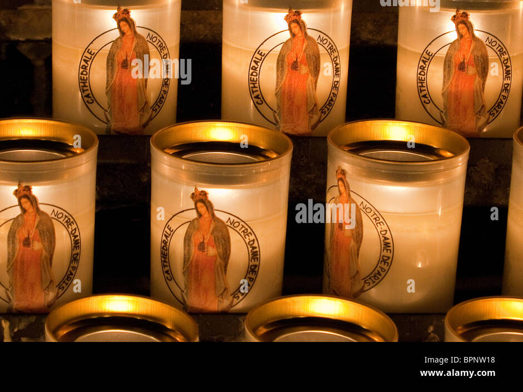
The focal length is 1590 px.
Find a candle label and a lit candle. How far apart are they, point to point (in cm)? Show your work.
Candle label: at (29, 253), depth ≈ 66.7 cm
Lit candle: at (24, 214), depth ≈ 66.2 cm
Gap in the image plane ≈ 1.7 cm
Depth gap = 66.7 − 66.2 = 0.5 cm
Distance = √(gap in the image plane² + depth gap²) = √(1.7² + 0.5²) = 1.8 cm
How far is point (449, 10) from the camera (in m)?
0.726
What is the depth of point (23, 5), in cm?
78.9
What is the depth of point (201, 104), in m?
0.843
